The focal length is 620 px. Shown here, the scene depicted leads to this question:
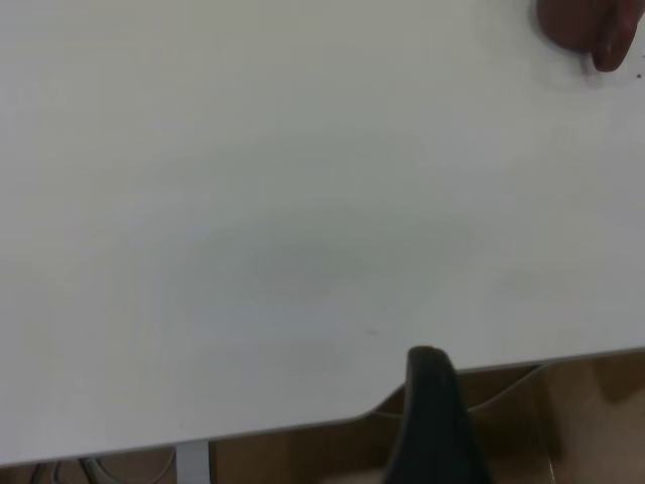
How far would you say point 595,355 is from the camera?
1.452 ft

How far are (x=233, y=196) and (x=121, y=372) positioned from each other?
156mm

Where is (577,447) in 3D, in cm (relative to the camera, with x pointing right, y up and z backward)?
(47.2, -37.7, -118.5)

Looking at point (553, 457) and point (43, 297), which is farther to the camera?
point (553, 457)

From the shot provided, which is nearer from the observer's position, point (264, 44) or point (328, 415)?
point (328, 415)

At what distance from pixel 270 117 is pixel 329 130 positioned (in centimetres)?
5.1

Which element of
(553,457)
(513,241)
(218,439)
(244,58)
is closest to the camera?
(218,439)

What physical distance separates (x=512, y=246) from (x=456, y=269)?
4.8cm

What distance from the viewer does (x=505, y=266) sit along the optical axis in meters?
0.465

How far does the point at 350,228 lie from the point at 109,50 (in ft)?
0.882

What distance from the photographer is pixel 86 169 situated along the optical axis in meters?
0.501

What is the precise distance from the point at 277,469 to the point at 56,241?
819mm

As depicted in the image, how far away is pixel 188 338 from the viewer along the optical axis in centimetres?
44.8

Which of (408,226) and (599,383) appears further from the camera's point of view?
(599,383)

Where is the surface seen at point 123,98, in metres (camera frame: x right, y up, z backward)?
(-0.174, 0.128, -0.526)

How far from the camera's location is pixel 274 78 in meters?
0.532

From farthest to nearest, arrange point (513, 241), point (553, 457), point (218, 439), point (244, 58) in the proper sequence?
1. point (553, 457)
2. point (244, 58)
3. point (513, 241)
4. point (218, 439)

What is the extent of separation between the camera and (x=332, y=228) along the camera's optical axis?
479 mm

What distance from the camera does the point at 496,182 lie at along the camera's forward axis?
492mm

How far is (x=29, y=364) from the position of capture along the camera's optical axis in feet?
1.453

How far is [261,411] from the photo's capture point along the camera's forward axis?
1.405 feet

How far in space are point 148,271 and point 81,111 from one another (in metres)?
0.160

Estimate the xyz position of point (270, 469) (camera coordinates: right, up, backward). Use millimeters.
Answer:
(-111, -415, -1171)
